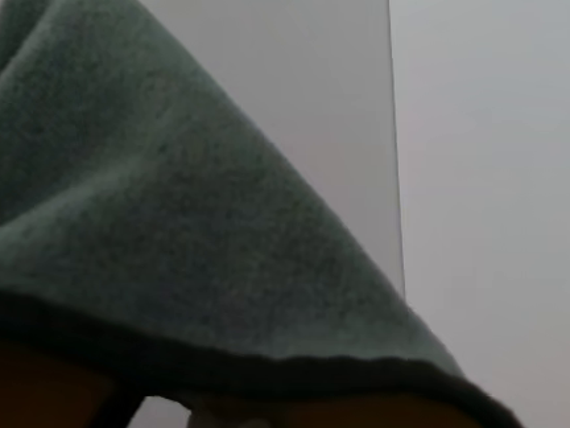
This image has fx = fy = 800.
What's the camera depth reading for the point at (455, 258)? Round it.

86 cm

Is it the case that the point at (546, 115) is closer to the camera than the point at (447, 94)?

yes

Given 200 cm, is the point at (461, 272) nearer the camera than that?

yes

Find the distance between the point at (339, 153) and the camera. Round it.

95 cm

